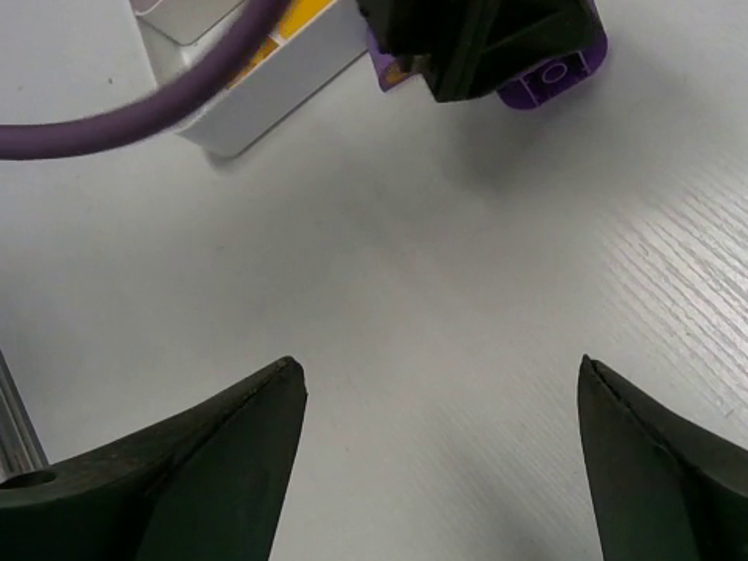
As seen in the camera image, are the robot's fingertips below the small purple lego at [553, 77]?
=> yes
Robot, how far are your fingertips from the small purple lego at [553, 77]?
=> about 21.4 cm
